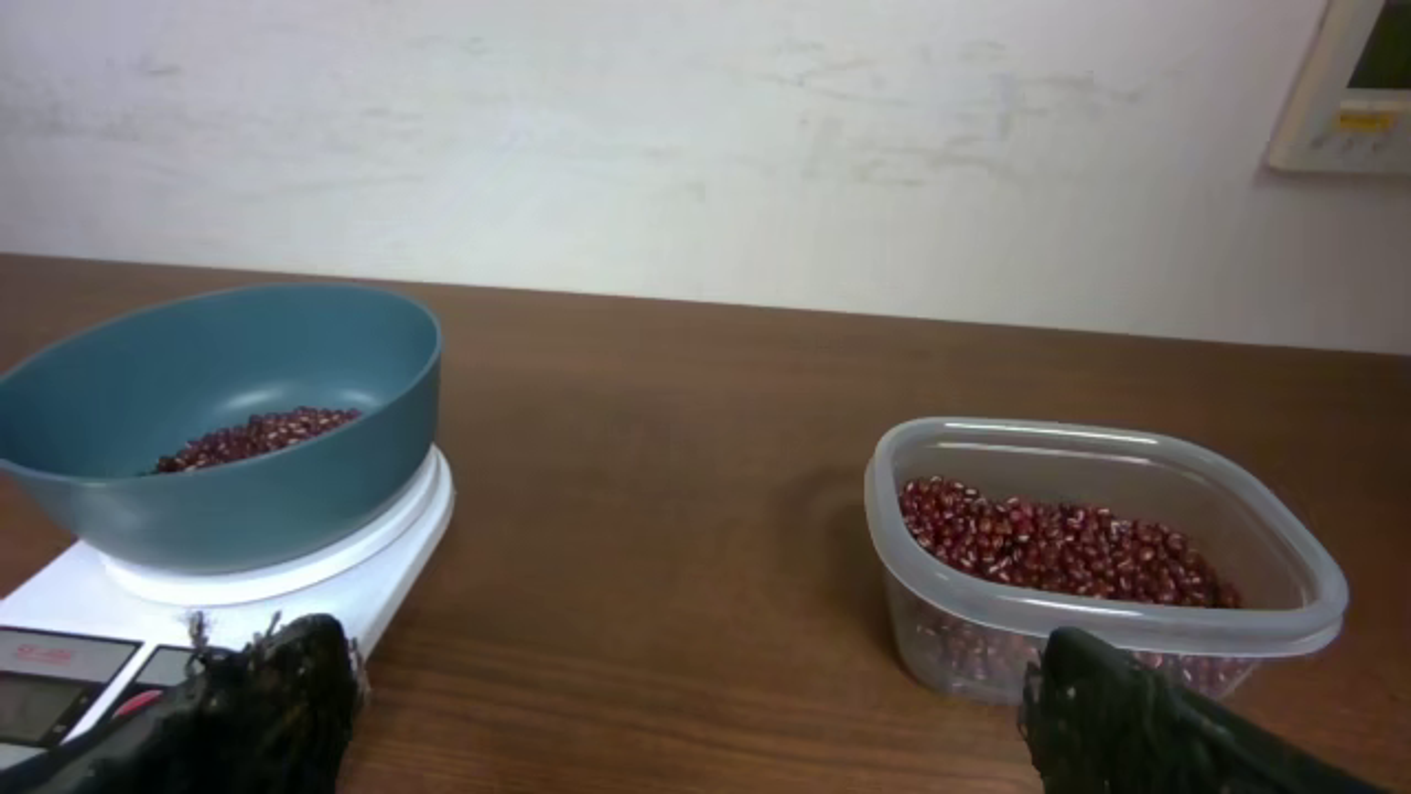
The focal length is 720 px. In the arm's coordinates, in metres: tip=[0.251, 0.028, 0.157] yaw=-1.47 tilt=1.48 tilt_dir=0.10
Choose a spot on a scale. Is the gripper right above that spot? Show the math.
Scale: pixel (95, 618)
Going straight down, the gripper lands: below the picture
Gap right in the picture ≈ -0.238 m
Gap up in the picture ≈ 0.133 m
Picture right, in the arm's axes = (cos(yaw), sin(yaw)) = (cos(-1.47), sin(-1.47)) = (0.101, -0.995)
Picture up, in the arm's axes = (-sin(yaw), cos(yaw)) = (0.995, 0.101)
Move = gap right × picture right + gap up × picture up = -0.238 × (0.101, -0.995) + 0.133 × (0.995, 0.101) = (0.108, 0.250) m
Goal = tip + move = (0.251, 0.028) + (0.108, 0.250) = (0.359, 0.278) m
Distance to move = √(0.108² + 0.250²) = 0.272 m
Lined up (within 0.02 m)? 0.272 ≥ 0.02, so no
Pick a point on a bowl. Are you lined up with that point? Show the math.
Bowl: pixel (164, 376)
Going straight down, the gripper lands: below the picture
Gap right in the picture ≈ -0.261 m
Gap up in the picture ≈ 0.235 m
Picture right, in the arm's axes = (cos(yaw), sin(yaw)) = (cos(-1.47), sin(-1.47)) = (0.101, -0.995)
Picture up, in the arm's axes = (-sin(yaw), cos(yaw)) = (0.995, 0.101)
Move = gap right × picture right + gap up × picture up = -0.261 × (0.101, -0.995) + 0.235 × (0.995, 0.101) = (0.207, 0.283) m
Goal = tip + move = (0.251, 0.028) + (0.207, 0.283) = (0.458, 0.311) m
Distance to move = √(0.207² + 0.283²) = 0.351 m
Lined up (within 0.02 m)? 0.351 ≥ 0.02, so no
